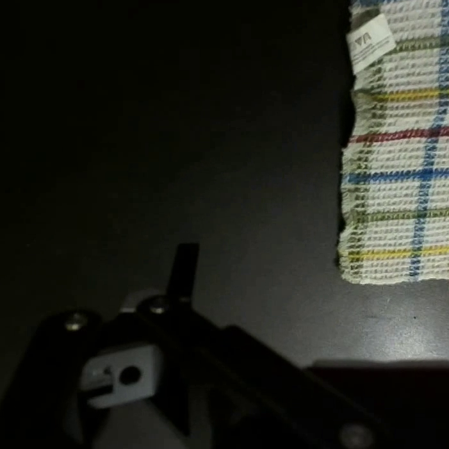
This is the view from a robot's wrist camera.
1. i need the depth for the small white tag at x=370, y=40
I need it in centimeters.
27.0 cm
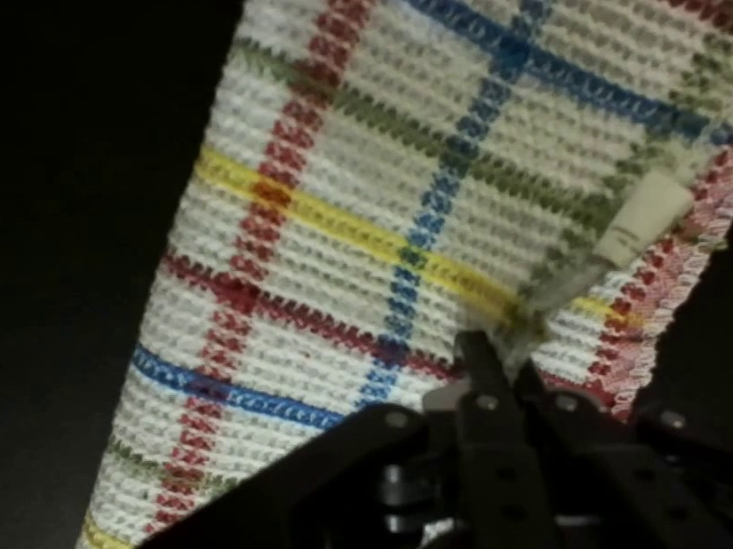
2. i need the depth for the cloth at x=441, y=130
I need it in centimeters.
17.0 cm
